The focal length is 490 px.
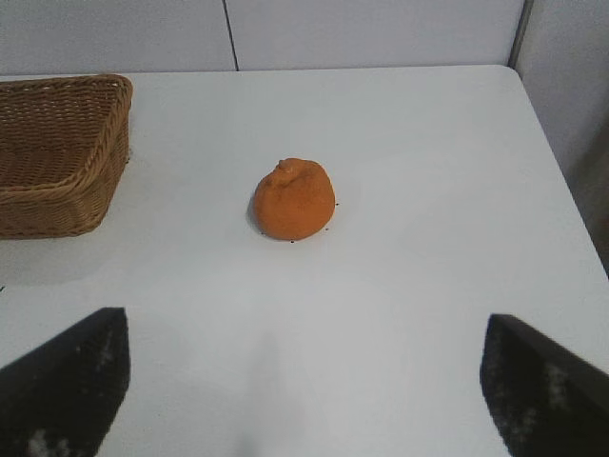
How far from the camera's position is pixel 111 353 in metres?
0.110

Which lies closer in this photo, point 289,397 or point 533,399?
point 533,399

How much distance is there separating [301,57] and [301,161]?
0.961ft

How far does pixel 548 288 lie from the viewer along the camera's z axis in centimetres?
43.0

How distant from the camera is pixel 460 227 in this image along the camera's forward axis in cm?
48.6

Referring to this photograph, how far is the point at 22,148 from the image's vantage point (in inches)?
22.90

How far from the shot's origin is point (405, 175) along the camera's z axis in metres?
0.544

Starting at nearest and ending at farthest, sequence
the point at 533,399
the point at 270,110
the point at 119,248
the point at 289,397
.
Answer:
the point at 533,399
the point at 289,397
the point at 119,248
the point at 270,110

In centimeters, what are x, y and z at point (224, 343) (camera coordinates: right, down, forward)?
(-6.8, 10.2, 39.7)

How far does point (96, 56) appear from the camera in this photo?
0.716 meters

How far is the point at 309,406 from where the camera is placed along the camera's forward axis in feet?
1.173

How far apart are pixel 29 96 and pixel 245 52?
0.289 metres

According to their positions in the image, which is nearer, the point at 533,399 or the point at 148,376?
the point at 533,399

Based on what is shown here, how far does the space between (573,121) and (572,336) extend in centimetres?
45.3

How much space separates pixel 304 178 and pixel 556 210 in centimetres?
25.9

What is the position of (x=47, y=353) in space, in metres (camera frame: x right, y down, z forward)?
(-0.049, 0.026, 0.093)

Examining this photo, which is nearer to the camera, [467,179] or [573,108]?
[467,179]

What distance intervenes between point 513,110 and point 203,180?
403 millimetres

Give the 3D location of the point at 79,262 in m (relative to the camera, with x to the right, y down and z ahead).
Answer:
(-0.216, 0.042, 0.465)

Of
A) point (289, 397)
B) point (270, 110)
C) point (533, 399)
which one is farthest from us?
point (270, 110)

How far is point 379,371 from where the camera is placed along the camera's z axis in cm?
37.6

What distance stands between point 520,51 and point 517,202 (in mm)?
280

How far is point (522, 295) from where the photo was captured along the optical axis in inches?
16.70
